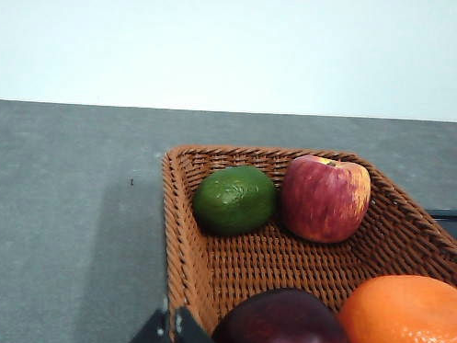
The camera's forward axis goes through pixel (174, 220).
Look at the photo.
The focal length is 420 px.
Express the location of the red-yellow apple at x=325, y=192 relative to the camera as a 3D vector in meters, with the axes being x right, y down, z forward. (0.118, -0.022, 0.328)
